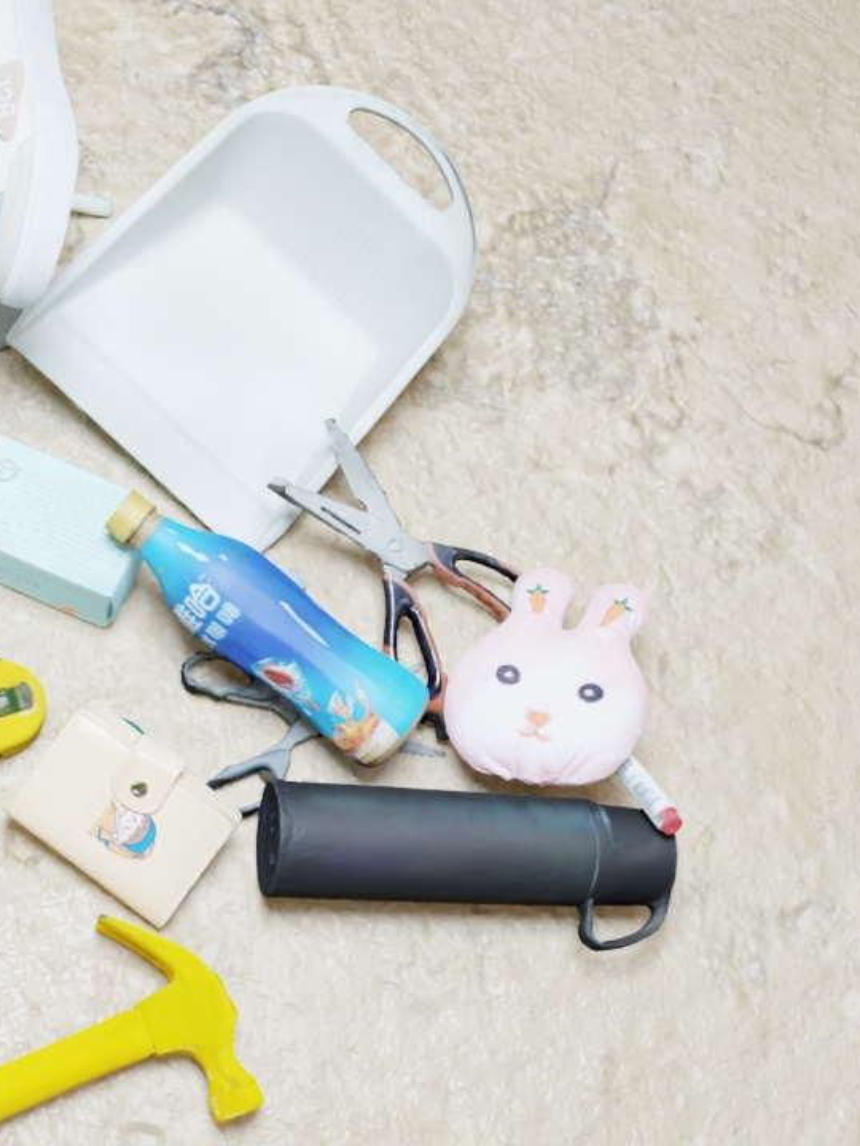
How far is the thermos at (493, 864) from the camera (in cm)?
85.6
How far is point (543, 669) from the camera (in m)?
0.880
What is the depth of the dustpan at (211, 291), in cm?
95.4
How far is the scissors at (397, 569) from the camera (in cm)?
94.3
